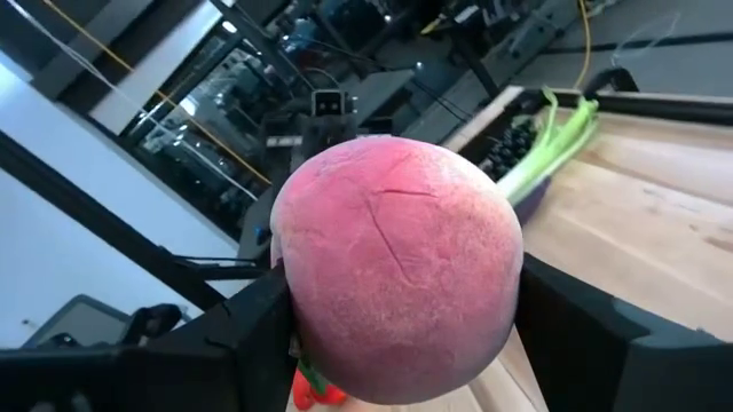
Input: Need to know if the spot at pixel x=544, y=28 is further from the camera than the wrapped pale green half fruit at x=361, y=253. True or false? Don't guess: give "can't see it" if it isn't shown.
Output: can't see it
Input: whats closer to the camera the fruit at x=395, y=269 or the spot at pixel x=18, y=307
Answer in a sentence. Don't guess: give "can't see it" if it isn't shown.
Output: Of the fruit at x=395, y=269 and the spot at pixel x=18, y=307, nearest the camera position is the fruit at x=395, y=269.
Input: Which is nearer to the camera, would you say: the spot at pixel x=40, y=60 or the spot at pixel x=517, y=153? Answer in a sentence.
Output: Checking the spot at pixel x=40, y=60 against the spot at pixel x=517, y=153, the one with less depth is the spot at pixel x=517, y=153.
